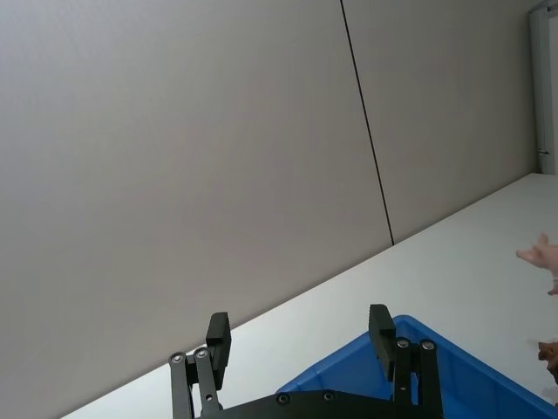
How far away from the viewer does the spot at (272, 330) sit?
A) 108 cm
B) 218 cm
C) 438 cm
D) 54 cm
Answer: D
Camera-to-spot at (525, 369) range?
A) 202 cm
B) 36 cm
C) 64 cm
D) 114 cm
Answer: B
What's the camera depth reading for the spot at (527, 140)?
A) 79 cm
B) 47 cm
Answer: A
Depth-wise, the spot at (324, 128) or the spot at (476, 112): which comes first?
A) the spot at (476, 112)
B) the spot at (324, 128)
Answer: B
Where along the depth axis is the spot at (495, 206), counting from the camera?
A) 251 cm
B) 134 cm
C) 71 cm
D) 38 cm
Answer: C
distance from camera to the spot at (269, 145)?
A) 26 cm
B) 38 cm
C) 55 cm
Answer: C
